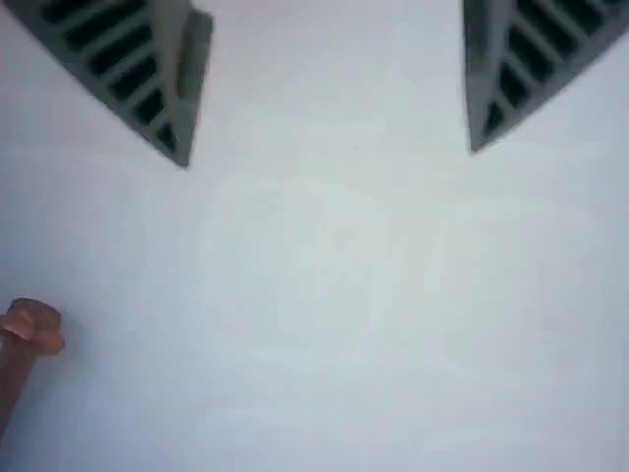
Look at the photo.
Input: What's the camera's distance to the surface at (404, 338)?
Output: 27 centimeters.
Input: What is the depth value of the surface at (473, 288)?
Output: 28 centimeters.
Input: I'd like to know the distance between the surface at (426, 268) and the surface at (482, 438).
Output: 11 centimeters.
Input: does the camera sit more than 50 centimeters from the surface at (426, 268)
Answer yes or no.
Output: No.
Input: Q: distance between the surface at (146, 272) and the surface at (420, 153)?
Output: 19 centimeters.
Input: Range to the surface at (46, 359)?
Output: 29 centimeters.
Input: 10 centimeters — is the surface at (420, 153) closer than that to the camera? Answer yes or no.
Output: No.
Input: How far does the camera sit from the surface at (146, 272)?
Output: 29 centimeters.
